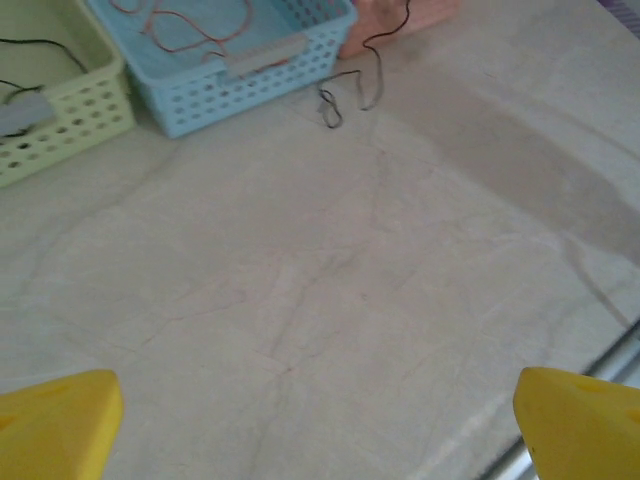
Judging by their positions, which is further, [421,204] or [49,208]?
[421,204]

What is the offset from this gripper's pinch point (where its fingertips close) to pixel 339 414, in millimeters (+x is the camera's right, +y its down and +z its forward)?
(19, 100, 213)

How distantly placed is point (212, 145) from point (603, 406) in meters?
0.364

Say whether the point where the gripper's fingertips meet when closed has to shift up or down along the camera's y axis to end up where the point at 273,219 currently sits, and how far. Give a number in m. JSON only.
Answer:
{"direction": "up", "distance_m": 0.055}

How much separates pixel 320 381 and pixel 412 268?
133 mm

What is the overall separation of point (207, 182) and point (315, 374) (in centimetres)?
19.6

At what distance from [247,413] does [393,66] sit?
0.401m

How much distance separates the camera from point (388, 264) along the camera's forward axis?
362 millimetres

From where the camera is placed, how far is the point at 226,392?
11.74 inches

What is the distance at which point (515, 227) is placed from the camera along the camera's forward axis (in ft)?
1.318

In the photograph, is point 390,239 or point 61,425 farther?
point 390,239

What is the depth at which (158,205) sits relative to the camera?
346 millimetres

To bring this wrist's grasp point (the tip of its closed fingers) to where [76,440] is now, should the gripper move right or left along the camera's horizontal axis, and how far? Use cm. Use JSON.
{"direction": "left", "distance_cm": 4.8}

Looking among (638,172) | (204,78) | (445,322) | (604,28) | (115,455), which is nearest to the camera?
(115,455)

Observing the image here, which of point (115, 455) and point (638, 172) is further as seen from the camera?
point (638, 172)

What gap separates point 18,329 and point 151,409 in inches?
4.61

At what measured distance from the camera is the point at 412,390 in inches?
12.67

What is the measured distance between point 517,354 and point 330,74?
344 mm

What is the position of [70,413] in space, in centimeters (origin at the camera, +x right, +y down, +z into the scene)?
(-4.7, 3.3, 7.5)

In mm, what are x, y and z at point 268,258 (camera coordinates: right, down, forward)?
(-40, 15, 345)

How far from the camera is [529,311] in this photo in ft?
1.206

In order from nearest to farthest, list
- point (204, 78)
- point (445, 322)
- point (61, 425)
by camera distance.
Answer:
point (61, 425), point (204, 78), point (445, 322)

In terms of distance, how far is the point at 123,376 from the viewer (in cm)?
29.0

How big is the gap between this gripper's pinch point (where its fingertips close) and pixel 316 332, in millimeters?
238

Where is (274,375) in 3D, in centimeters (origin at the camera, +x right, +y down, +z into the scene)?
(-3.1, 10.6, 30.9)

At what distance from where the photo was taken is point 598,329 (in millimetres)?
373

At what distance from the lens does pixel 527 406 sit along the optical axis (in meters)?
0.089
